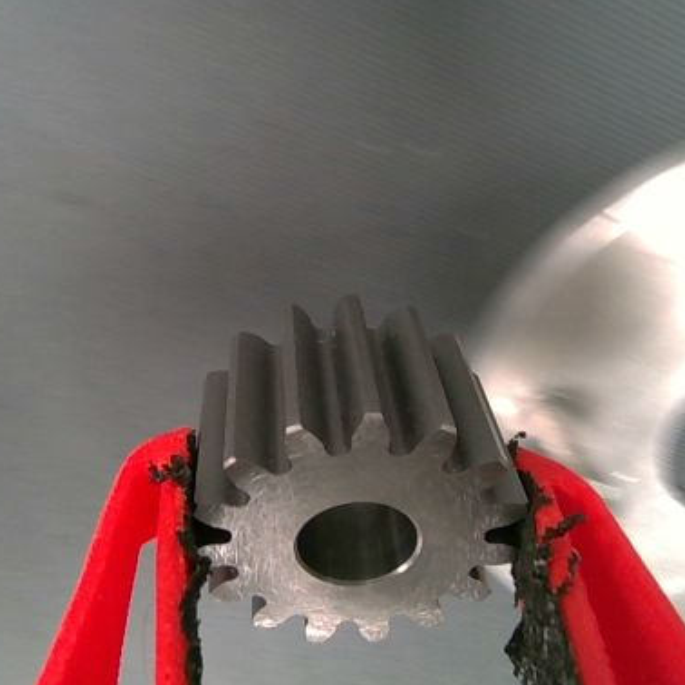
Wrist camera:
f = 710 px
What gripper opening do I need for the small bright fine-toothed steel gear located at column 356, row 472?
3.6 cm

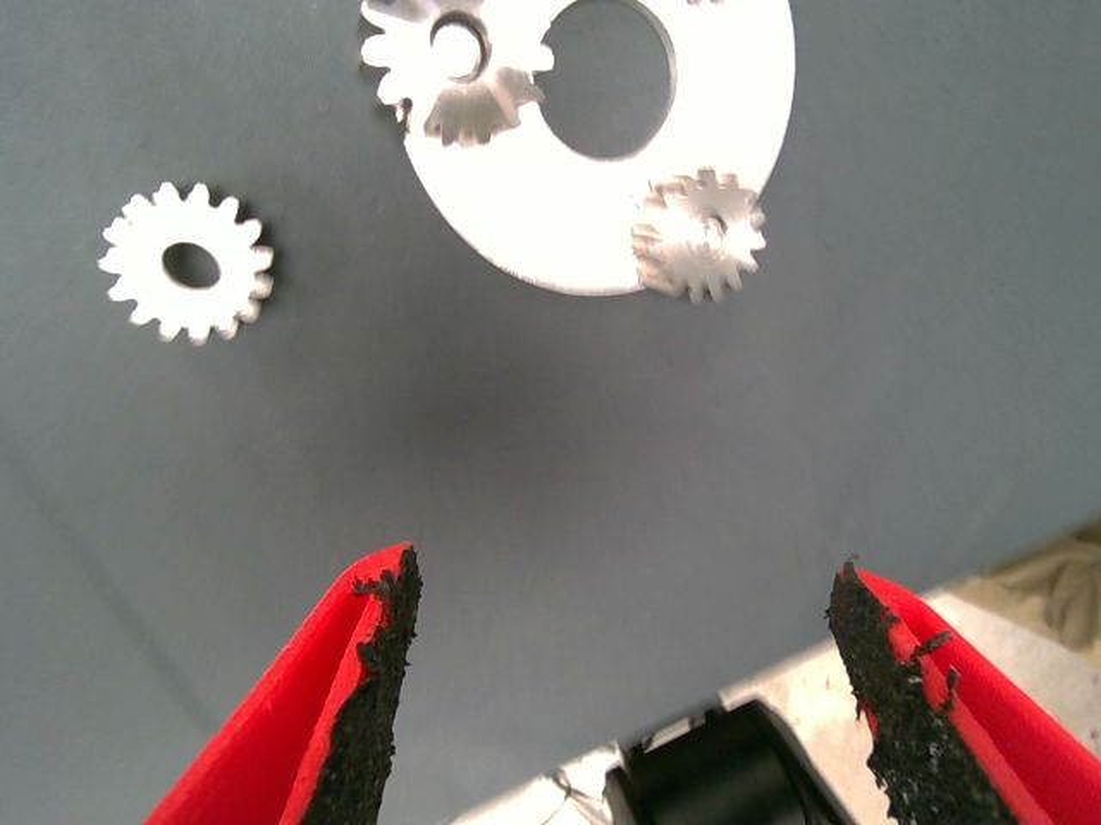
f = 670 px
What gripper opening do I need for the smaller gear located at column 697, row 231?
4.0 cm

